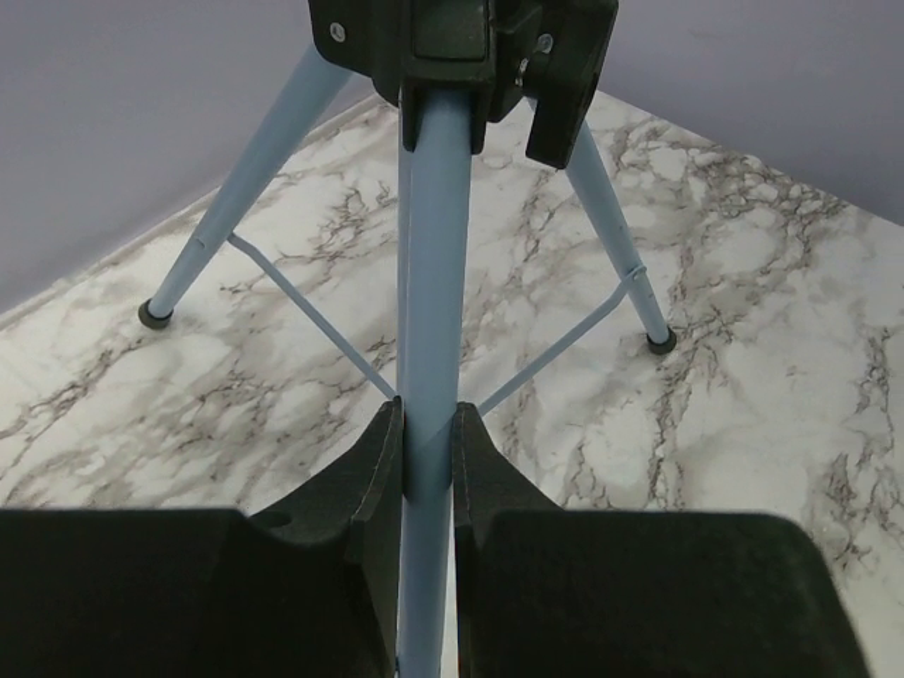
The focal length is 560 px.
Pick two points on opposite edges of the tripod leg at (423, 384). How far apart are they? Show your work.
Physical size ~ 1.3 cm
Endpoints: (402, 383), (457, 386)
Size in pixels = sqrt((457 - 402)**2 + (386 - 383)**2) = 55 px
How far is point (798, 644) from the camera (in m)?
0.030
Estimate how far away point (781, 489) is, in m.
0.349
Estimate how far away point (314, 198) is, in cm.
46.9
